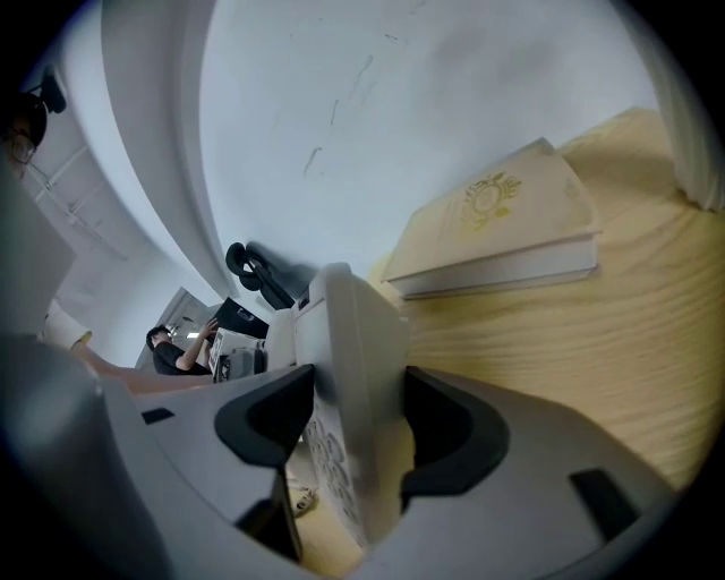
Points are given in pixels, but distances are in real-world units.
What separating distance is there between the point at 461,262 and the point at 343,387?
0.13 m

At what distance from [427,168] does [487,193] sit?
0.400 feet

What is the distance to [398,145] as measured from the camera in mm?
210

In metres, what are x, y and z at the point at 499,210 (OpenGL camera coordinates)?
(0.119, 0.067, -0.118)

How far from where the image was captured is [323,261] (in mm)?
559

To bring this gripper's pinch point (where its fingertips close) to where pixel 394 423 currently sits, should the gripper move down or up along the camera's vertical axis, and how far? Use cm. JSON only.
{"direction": "down", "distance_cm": 2.1}

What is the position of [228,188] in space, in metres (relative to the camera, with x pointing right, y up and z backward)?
(-0.412, 0.304, -0.406)

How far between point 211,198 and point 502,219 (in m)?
0.81

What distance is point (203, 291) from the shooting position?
73.85 inches

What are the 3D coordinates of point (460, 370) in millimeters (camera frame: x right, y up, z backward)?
(87, -74, -129)

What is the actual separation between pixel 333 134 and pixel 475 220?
0.26 m

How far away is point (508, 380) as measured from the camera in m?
0.09

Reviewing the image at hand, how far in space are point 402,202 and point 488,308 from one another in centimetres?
23.4

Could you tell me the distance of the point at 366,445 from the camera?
65 millimetres

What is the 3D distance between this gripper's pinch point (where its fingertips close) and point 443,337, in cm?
10.7

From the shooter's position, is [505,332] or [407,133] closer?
[505,332]

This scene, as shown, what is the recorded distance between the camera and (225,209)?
1.644ft

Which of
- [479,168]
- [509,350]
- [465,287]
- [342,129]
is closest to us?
[509,350]

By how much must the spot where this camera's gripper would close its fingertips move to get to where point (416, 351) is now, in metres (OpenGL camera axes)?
(0.069, -0.021, -0.077)

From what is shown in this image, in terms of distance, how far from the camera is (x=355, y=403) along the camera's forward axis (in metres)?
0.07

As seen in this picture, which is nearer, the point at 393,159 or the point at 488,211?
the point at 488,211

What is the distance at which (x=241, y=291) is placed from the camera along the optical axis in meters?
1.76

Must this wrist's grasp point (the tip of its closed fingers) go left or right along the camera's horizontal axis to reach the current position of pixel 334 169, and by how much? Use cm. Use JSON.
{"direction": "left", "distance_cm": 4.3}

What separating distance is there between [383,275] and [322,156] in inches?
9.63

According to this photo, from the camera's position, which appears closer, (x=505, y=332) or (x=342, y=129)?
(x=505, y=332)

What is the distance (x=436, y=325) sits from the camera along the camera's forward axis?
0.584 ft

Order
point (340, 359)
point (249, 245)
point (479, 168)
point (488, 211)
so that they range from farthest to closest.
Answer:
point (249, 245) > point (479, 168) > point (488, 211) > point (340, 359)
